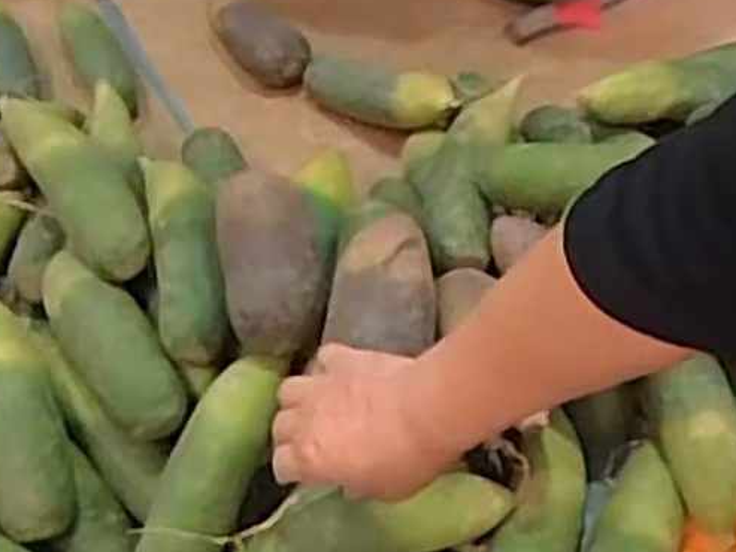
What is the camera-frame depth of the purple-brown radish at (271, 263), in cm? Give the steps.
Opposite edges: (260, 169), (289, 358)
Physical span across the line of sight ~ 13.2 cm
Span in the image = sqrt((289 - 260)**2 + (358 - 169)**2) = 191 px
Focal length ~ 1070 px
Depth = focal length * physical span / span in the image = 1070 * 13.2 / 191 = 73.9 cm
